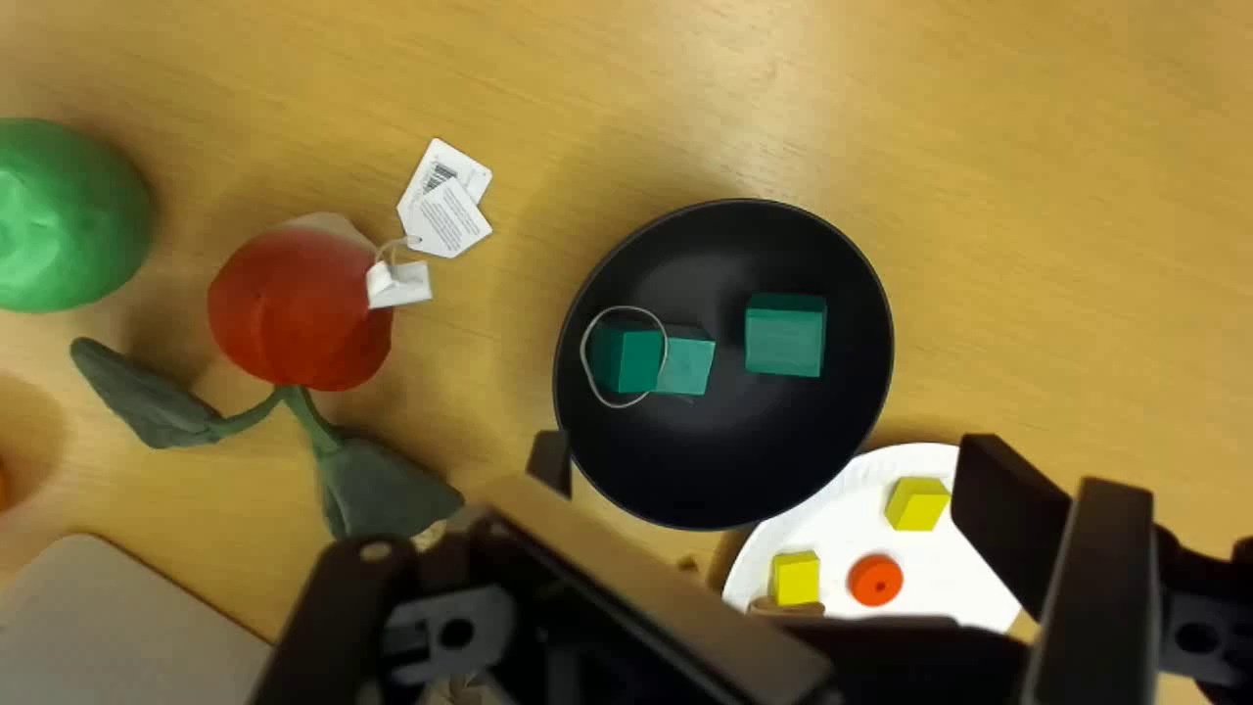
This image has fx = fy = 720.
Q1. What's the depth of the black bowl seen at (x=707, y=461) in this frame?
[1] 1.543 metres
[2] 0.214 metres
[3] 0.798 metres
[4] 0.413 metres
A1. [4]

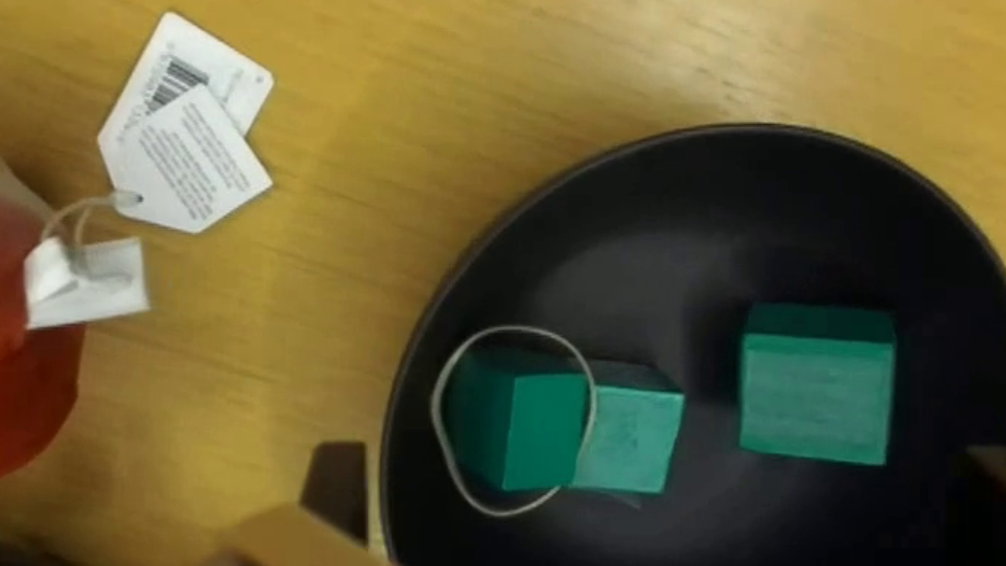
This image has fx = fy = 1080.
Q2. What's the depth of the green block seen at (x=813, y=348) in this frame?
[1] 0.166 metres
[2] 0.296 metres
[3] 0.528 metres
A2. [2]

